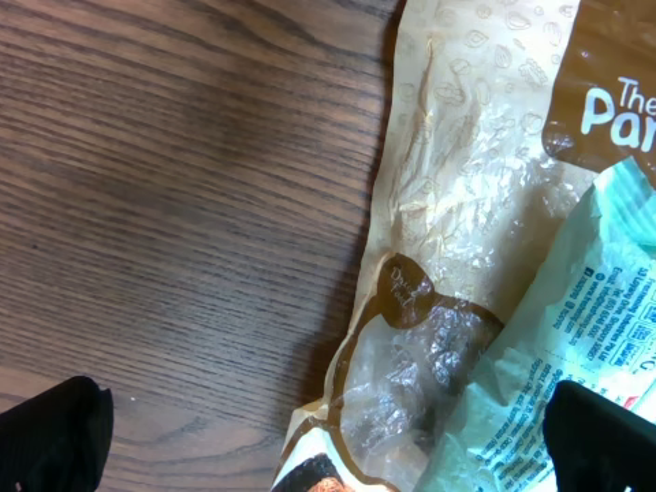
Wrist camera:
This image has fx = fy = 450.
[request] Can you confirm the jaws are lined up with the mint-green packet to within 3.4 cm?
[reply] No.
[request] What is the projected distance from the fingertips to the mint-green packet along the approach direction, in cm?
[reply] I'd say 0.6 cm.
